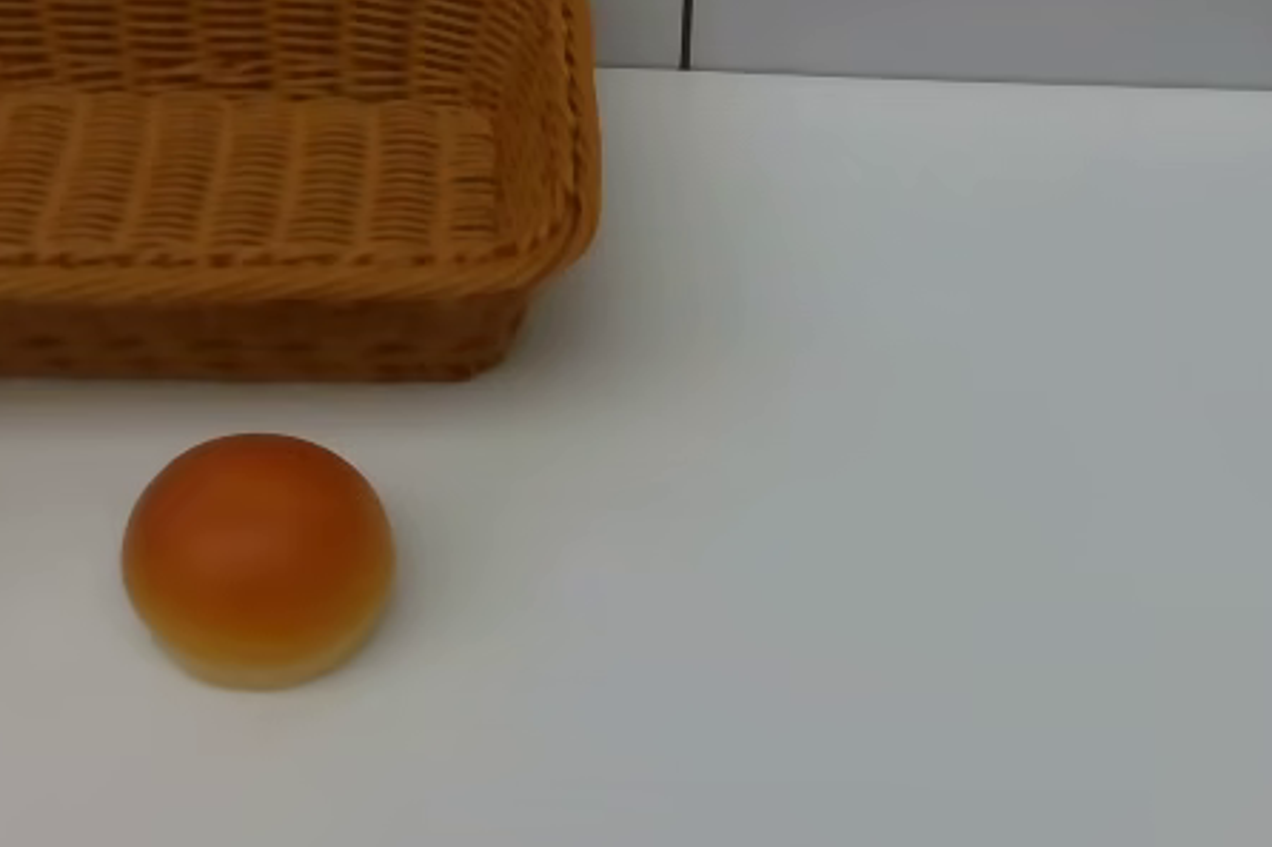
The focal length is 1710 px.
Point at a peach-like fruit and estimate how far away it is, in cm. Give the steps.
Position in the image: (260, 557)
Edge pixels: (258, 434), (258, 688)
Size in the image = 688 - 434 = 254 px
Actual size ≈ 6.5 cm
Distance from the camera = focal length * actual size / size in the image = 1710 * 6.5 / 254 = 43.8 cm
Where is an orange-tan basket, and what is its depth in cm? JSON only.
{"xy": [192, 161], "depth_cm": 59.1}
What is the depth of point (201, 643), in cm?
42.8
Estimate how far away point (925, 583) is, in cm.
49.2
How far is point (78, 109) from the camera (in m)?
0.60
